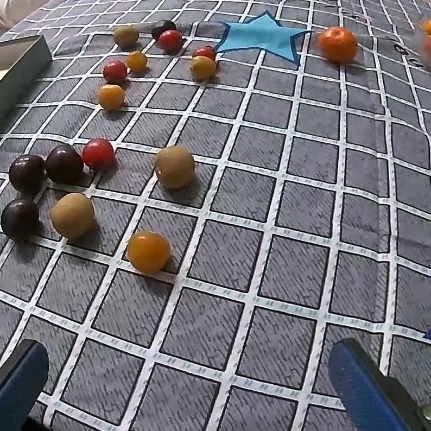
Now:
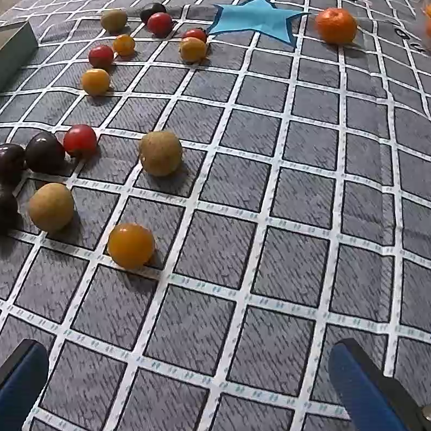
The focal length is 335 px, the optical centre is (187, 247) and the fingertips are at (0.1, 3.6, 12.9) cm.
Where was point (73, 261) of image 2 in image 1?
[93, 266]
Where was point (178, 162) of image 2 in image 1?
[190, 176]
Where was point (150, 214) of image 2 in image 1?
[165, 223]
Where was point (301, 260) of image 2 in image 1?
[303, 266]
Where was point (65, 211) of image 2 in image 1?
[86, 220]
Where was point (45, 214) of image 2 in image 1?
[68, 222]
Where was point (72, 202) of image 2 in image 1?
[92, 211]
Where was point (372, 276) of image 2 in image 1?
[368, 280]
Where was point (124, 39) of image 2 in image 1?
[136, 55]
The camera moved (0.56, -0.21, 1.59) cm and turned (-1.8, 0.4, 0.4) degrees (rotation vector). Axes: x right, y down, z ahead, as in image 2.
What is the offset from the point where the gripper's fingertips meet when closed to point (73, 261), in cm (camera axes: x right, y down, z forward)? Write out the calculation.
Match in image 1: (93, 266)
Lens distortion: too large to triangulate
Depth ≈ 17.2 cm
Right of the camera ≈ -6.1 cm
Down from the camera ≈ 0.8 cm
From the fingertips = (right, down, depth) − fingertips = (-6.1, 0.8, 17.2) − (0.1, 3.6, 12.9) = (-6.2, -2.8, 4.3) cm
Is that point where the fingertips would close? no
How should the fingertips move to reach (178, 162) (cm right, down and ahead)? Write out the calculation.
Match in image 1: (190, 176)
Lens distortion: small
Without the rotation = (190, 176) rotated by (1.8, -0.4, -0.4) degrees = (187, 165)
Parallax in x = 187 − 178 = 9 px, too small to triangulate
Depth ≈ 18.4 cm
Right of the camera = (x − centre x) × depth ÷ focal length = (178 − 187) × 18.4 ÷ 335 = -0.5 cm
Down from the camera = (y − centre y) × depth ÷ focal length = (162 − 247) × 18.4 ÷ 335 = -4.7 cm
From the fingertips = (right, down, depth) − fingertips = (-0.5, -4.7, 18.4) − (0.1, 3.6, 12.9) = (-0.6, -8.3, 5.5) cm
Is that point where the fingertips would close? no
